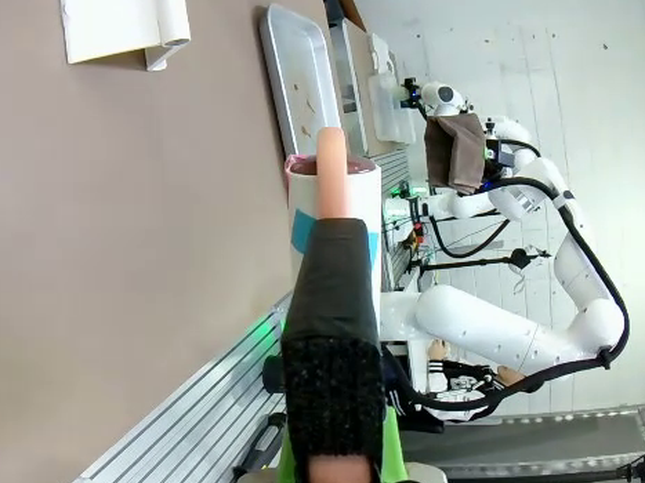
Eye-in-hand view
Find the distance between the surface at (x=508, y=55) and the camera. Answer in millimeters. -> ~3385 millimeters.
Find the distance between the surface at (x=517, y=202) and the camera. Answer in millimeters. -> ~1148 millimeters.
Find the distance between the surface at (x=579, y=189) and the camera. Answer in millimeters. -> ~3415 millimeters.
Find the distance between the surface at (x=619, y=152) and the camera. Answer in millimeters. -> ~3254 millimeters.
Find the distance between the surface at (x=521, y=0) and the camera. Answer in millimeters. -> ~3264 millimeters.
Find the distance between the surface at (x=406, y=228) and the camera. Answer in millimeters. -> ~2196 millimeters.
